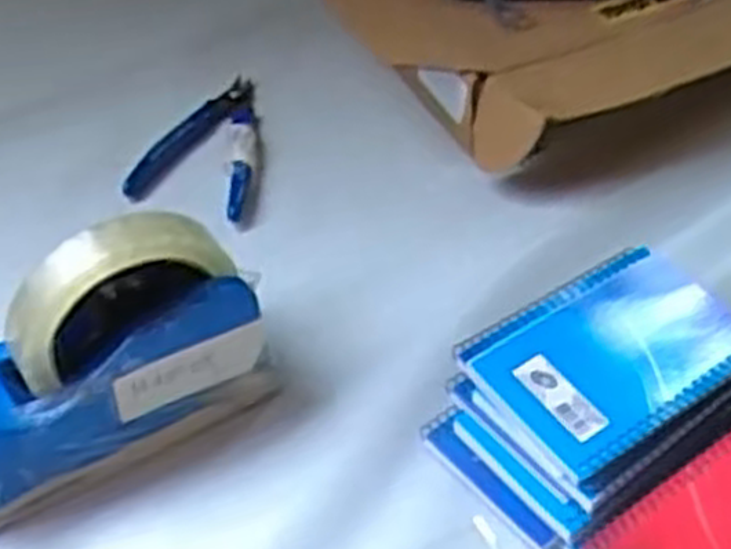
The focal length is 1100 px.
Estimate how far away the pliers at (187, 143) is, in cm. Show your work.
Opposite edges: (238, 77), (238, 224)
Real size across the line of sight ≈ 8.7 cm
Size in the image = 224 - 77 = 147 px
Depth = focal length * real size / size in the image = 1100 * 8.7 / 147 = 65.1 cm
